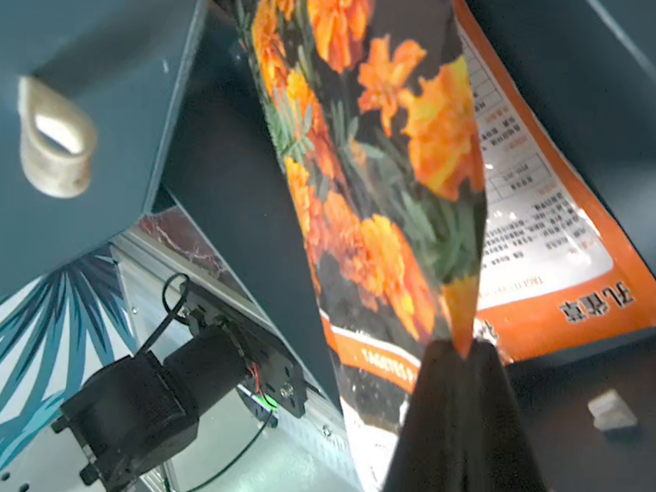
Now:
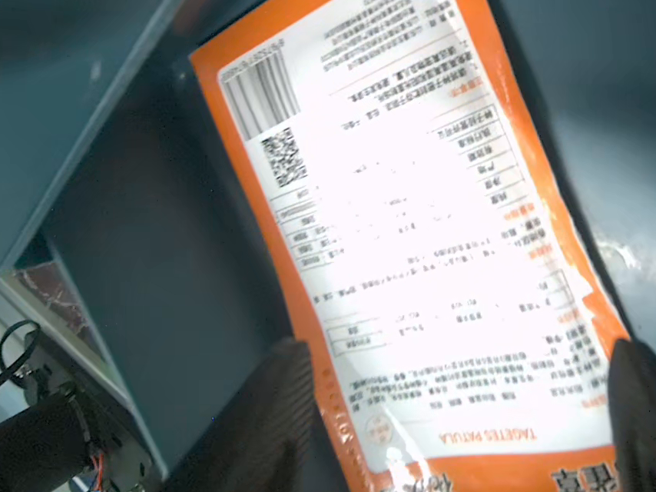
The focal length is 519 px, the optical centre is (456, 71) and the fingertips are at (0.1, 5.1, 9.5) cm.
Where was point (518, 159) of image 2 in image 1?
[488, 75]
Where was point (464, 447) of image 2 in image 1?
[496, 299]
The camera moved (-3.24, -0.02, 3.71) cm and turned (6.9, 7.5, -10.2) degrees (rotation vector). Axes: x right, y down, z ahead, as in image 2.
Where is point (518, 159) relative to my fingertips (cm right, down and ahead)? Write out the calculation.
Same point in image 1: (488, 75)
Lens distortion: small
Corrected for the turn = (488, 75) rotated by (-6.9, -7.5, 10.2) degrees = (413, 137)
Disparity in x = 413 - 518 = -105 px
Pixels from centre = 413 - 456 = -43 px
Depth = (focal length · move right - pixels from centre · move ahead) / disparity = (519 · (-3.24) - (-43) · 3.71) / (-105) = (-1681.56 - (-159.53)) / (-105) = -1522.03 / (-105) = 14.5 cm
Right of the camera ≈ 1.7 cm
Down from the camera ≈ 2.3 cm
Offset = (right, down, depth) - fingertips = (1.7, 2.3, 14.5) - (0.1, 5.1, 9.5) = (1.6, -2.8, 5.0) cm
Between the fingers? no
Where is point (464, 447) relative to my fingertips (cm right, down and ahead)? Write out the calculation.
Same point in image 1: (496, 299)
Lens distortion: small
Corrected for the turn = (496, 299) rotated by (-6.9, -7.5, 10.2) degrees = (379, 377)
Disparity in x = 379 - 464 = -85 px
Pixels from centre = 379 - 456 = -77 px
Depth = (focal length · move right - pixels from centre · move ahead) / disparity = (519 · (-3.24) - (-77) · 3.71) / (-85) = (-1681.56 - (-285.67)) / (-85) = -1395.89 / (-85) = 16.4 cm
Right of the camera ≈ 0.2 cm
Down from the camera ≈ 11.1 cm
Offset = (right, down, depth) - fingertips = (0.2, 11.1, 16.4) - (0.1, 5.1, 9.5) = (0.1, 6.0, 6.9) cm
Between the fingers? no
